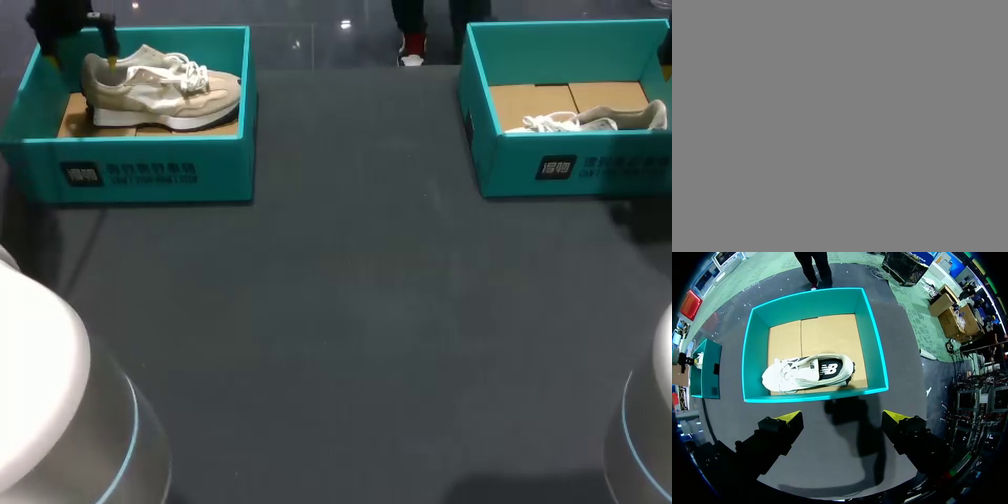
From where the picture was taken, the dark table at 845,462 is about 33 cm away.
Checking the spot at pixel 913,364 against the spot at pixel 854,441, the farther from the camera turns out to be the spot at pixel 913,364.
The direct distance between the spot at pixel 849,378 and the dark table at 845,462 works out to 33 cm.
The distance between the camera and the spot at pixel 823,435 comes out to 34 cm.
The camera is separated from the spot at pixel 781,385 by 27 cm.
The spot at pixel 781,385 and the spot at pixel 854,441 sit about 30 cm from each other.
